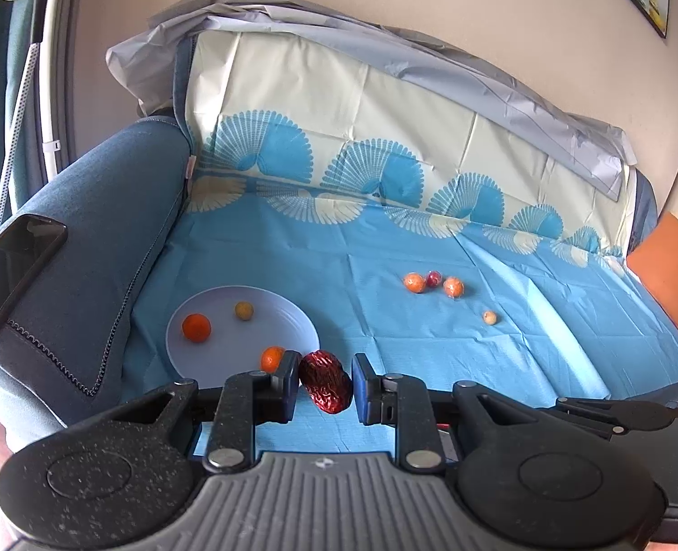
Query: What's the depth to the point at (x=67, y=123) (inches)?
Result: Roughly 27.6in.
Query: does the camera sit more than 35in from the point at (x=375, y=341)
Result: no
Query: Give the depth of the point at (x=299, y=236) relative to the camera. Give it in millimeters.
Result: Roughly 673mm.
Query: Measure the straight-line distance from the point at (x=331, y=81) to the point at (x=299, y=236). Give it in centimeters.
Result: Around 37.5cm, point to point.
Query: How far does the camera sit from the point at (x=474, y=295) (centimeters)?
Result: Roughly 65.7cm.
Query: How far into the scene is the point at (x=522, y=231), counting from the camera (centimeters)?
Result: About 97.5cm.
